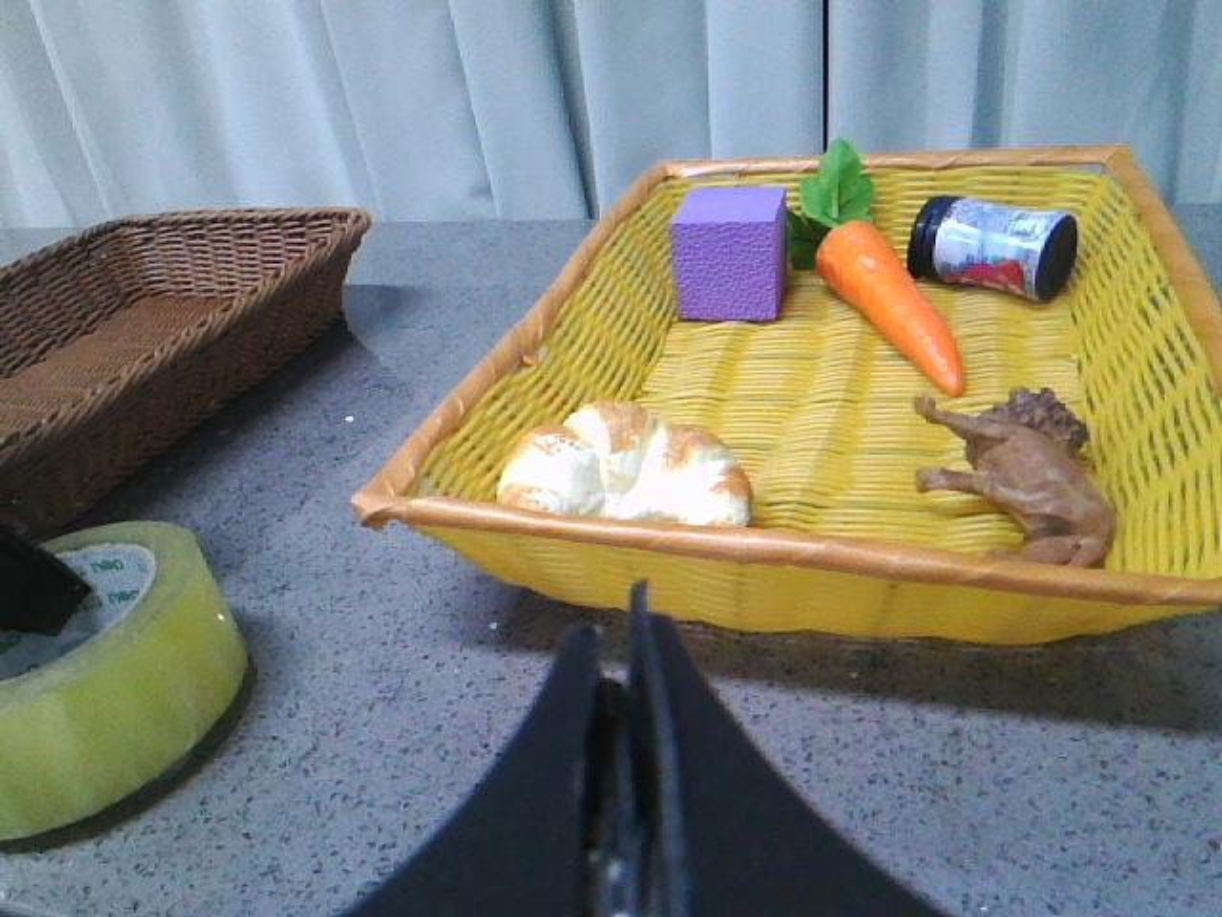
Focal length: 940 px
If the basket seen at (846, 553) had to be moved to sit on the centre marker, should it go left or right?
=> left
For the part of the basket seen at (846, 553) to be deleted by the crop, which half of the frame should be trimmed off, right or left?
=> right
